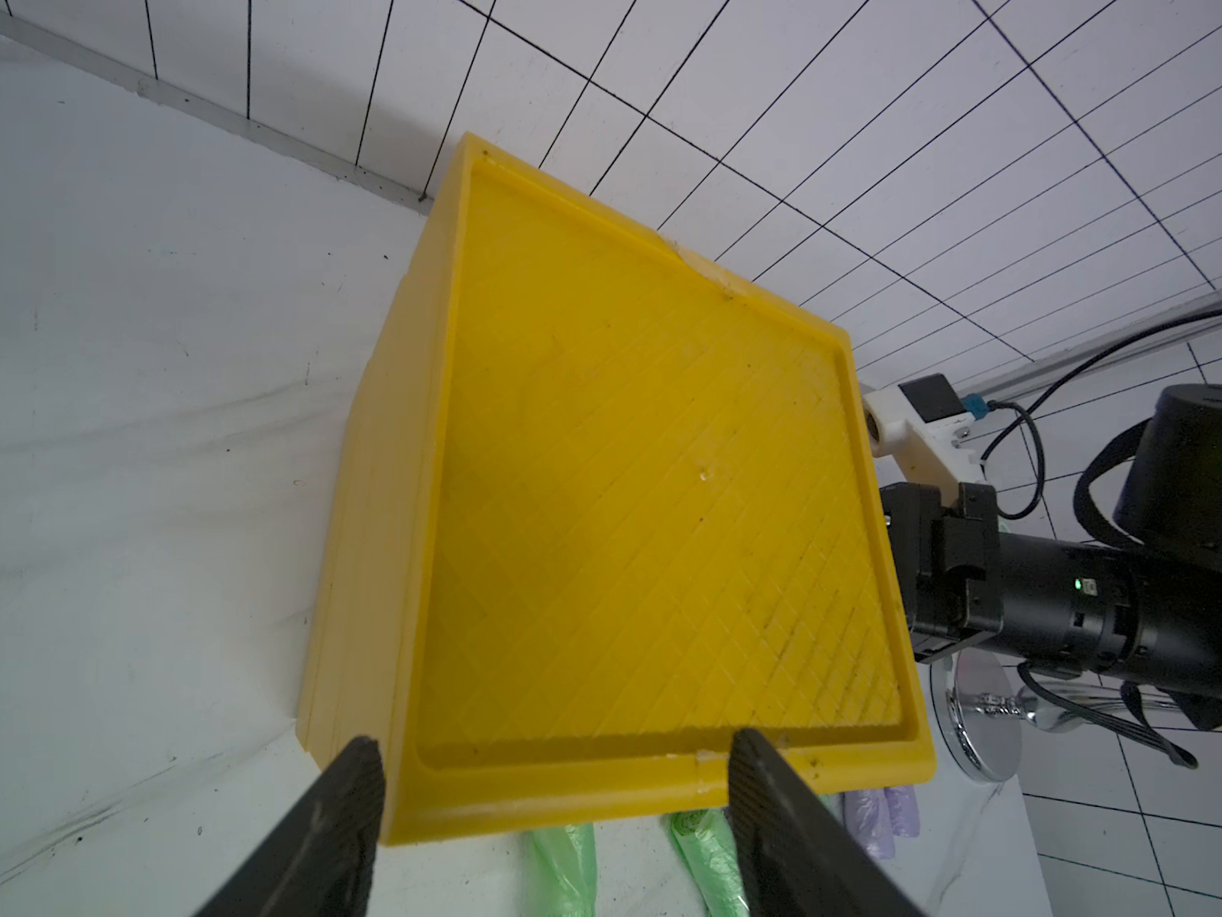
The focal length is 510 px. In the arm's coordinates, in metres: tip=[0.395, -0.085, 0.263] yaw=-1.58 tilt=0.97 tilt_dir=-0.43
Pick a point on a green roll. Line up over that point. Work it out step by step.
Green roll: at (561, 848)
Where the gripper would land: (481, 738)
Error right in the picture ≈ 0.137 m
Error up in the picture ≈ -0.073 m
Picture right, in the arm's axes = (cos(yaw), sin(yaw)) = (cos(-1.58), sin(-1.58)) = (-0.009, -1.000)
Picture up, in the arm's axes = (-sin(yaw), cos(yaw)) = (1.000, -0.009)
Move = error right × picture right + error up × picture up = 0.137 × (-0.009, -1.000) + (-0.073) × (1.000, -0.009) = (-0.074, -0.136) m
New position = tip + move = (0.395, -0.085) + (-0.074, -0.136) = (0.321, -0.221) m
Length of the move = √((-0.074)² + (-0.136)²) = 0.155 m
Lined up before the move (within 0.02 m)? 0.155 ≥ 0.02, so no
